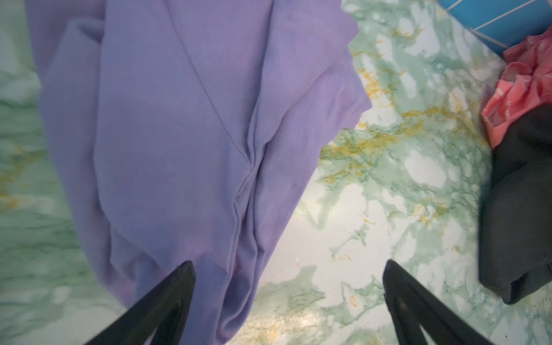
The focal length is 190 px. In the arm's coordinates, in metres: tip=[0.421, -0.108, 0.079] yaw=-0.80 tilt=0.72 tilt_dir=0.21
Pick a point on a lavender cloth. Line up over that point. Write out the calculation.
Lavender cloth: pixel (196, 98)
Spot straight below the gripper: (259, 248)
Error right in the image ≈ -0.044 m
Error up in the image ≈ 0.086 m
Image right, in the arm's axes = (cos(yaw), sin(yaw)) = (cos(-0.80), sin(-0.80)) = (0.697, -0.717)
Image up, in the arm's axes = (-sin(yaw), cos(yaw)) = (0.717, 0.697)
Move = error right × image right + error up × image up = -0.044 × (0.697, -0.717) + 0.086 × (0.717, 0.697) = (0.031, 0.091) m
Target = tip + move = (0.421, -0.108) + (0.031, 0.091) = (0.452, -0.017) m
Distance to move = √(0.031² + 0.091²) = 0.096 m
Lined up before the move (within 0.02 m)? 0.096 ≥ 0.02, so no
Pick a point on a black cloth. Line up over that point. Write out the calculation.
Black cloth: pixel (516, 211)
Spot straight below the gripper: (259, 248)
Error right in the image ≈ 0.383 m
Error up in the image ≈ 0.003 m
Image right, in the arm's axes = (cos(yaw), sin(yaw)) = (cos(-0.80), sin(-0.80)) = (0.697, -0.717)
Image up, in the arm's axes = (-sin(yaw), cos(yaw)) = (0.717, 0.697)
Move = error right × image right + error up × image up = 0.383 × (0.697, -0.717) + 0.003 × (0.717, 0.697) = (0.269, -0.273) m
Target = tip + move = (0.421, -0.108) + (0.269, -0.273) = (0.690, -0.381) m
Distance to move = √(0.269² + (-0.273)²) = 0.383 m
Lined up before the move (within 0.02 m)? 0.383 ≥ 0.02, so no
